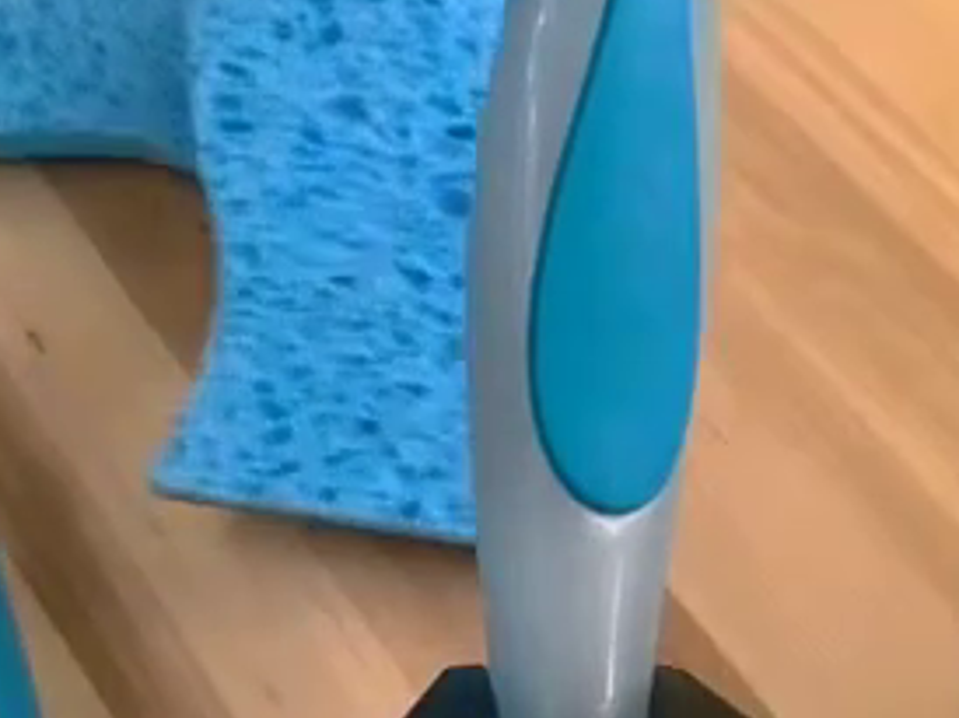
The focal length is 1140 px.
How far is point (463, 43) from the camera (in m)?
0.183
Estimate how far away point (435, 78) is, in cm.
18.2
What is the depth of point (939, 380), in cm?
19.2
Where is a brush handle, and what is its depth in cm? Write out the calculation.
Pixel: (593, 211)
Endpoints: (481, 503), (670, 516)
Span in pixels = √((670 − 481)² + (516 − 503)²) = 189 px
Actual span ≈ 1.6 cm
Distance from the camera = focal length × actual span / span in pixels = 1140 × 1.6 / 189 = 9.7 cm
